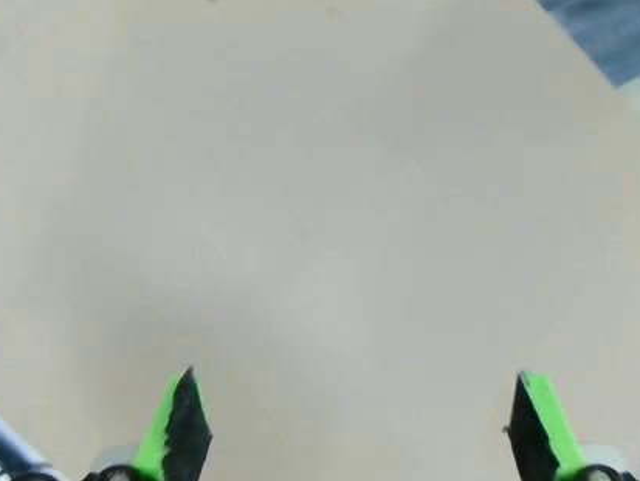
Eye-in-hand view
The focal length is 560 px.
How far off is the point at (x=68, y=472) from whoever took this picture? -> 36.2 cm, roughly.
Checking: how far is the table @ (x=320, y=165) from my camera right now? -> It's about 42.6 cm away.
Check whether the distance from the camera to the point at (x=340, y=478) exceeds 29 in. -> No.
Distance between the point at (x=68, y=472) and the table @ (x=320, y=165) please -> I'd say 30.0 cm.
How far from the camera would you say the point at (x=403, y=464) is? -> Roughly 42.8 cm.
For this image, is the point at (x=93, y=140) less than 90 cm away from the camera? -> Yes.
